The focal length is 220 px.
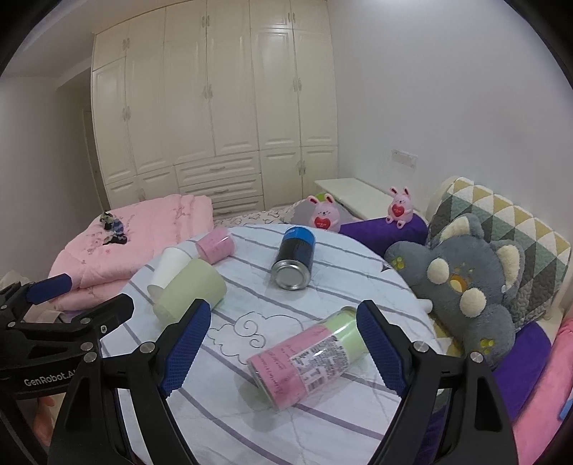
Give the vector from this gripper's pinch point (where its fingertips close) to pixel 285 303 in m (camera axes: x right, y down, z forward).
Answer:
(0.002, 0.052, 0.205)

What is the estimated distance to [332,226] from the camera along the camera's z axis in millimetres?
743

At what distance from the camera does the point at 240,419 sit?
0.583 feet

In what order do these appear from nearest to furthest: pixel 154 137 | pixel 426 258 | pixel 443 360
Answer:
1. pixel 443 360
2. pixel 426 258
3. pixel 154 137

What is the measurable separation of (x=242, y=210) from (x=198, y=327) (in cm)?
206.7

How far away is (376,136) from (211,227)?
52.16 inches

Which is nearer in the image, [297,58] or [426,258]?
[426,258]

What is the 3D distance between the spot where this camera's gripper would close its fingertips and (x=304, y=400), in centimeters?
14.8

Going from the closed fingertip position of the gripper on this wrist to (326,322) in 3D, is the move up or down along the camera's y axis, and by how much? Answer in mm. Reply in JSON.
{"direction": "down", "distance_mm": 46}

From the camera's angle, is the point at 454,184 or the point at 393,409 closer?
the point at 393,409

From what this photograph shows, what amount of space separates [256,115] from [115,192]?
5.062ft

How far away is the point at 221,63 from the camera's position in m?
1.37

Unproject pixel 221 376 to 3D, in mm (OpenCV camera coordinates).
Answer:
(-74, 158, 226)

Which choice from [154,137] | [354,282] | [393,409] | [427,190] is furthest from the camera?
[154,137]

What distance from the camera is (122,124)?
1.39m

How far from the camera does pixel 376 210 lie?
4.008ft

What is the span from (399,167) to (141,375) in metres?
1.55

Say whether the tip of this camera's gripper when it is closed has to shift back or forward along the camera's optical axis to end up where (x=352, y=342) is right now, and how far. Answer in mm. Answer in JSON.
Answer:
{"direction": "forward", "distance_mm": 71}

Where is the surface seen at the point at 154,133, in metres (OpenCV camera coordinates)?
(-1.148, -1.004, 1.536)

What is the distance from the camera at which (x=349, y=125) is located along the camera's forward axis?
1701 mm

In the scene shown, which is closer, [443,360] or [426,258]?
[443,360]

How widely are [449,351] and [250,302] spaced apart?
65.2cm

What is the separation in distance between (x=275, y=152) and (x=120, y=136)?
1.51 metres

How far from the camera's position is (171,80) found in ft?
4.38

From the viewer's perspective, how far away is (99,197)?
2.67 meters

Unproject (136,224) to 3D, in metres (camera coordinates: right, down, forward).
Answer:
(-0.833, -0.122, 1.056)

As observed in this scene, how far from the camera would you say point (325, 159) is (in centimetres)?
205.0
